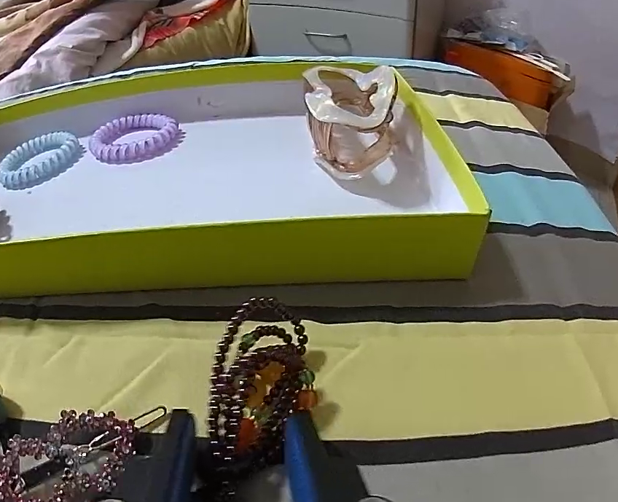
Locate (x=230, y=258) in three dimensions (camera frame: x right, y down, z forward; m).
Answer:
(-0.027, 0.002, 0.154)

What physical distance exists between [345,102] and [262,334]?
4.98 inches

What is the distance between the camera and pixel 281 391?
0.399ft

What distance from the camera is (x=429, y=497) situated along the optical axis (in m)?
0.111

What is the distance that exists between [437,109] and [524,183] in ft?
0.296

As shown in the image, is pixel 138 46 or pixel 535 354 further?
pixel 138 46

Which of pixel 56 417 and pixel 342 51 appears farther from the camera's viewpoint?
pixel 342 51

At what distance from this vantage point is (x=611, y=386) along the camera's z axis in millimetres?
137

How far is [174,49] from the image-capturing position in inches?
33.39

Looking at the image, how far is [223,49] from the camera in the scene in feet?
3.132

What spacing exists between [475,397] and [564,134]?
1.386m

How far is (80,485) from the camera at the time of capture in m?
0.104

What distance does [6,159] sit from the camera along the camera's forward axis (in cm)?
23.1

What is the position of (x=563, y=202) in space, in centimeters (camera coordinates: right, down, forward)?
(14.1, -3.1, 21.9)

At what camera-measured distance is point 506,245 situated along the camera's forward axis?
190 mm

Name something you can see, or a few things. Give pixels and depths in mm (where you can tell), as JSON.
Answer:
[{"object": "dark-red beaded bracelet", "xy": [259, 377]}, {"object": "green tray", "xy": [167, 261], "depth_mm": 152}, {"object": "pink beaded hair clip", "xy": [65, 465], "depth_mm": 106}, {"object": "blue coil tie", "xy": [40, 159]}, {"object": "purple coil tie", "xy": [135, 140]}]

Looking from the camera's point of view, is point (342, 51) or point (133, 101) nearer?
point (133, 101)

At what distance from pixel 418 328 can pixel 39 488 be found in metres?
0.136
